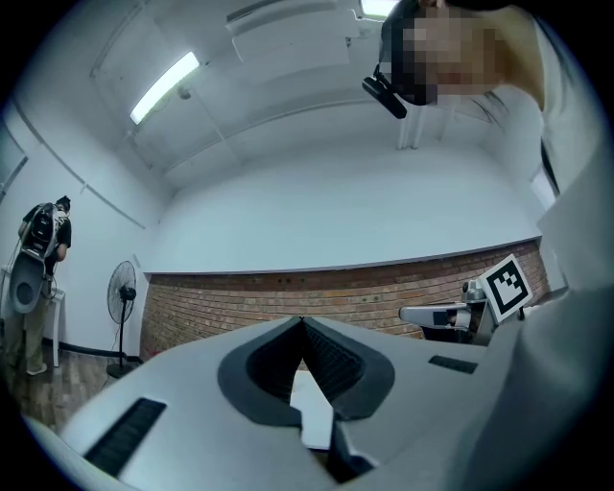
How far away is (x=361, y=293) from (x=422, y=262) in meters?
0.593

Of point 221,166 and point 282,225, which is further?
point 221,166

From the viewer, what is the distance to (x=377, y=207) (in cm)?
114.9

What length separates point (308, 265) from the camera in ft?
3.486

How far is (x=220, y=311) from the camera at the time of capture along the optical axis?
3.920 ft

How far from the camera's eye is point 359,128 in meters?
1.596

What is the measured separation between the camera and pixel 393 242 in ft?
3.256

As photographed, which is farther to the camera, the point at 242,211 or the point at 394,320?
the point at 242,211

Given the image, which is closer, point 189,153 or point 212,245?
point 212,245

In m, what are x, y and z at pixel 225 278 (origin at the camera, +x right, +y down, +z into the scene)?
(-0.809, 0.337, 1.335)

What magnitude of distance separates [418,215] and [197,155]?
3.044 metres

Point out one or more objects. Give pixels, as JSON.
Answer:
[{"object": "standing fan", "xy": [121, 298]}, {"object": "person", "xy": [64, 233]}]

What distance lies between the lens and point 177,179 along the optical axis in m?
2.112

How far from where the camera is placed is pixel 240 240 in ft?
4.306

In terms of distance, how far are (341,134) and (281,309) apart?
2.235m

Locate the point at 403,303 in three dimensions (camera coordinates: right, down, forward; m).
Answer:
(0.717, 0.432, 0.913)

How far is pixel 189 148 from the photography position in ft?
5.729

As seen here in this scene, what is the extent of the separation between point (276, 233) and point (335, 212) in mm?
539
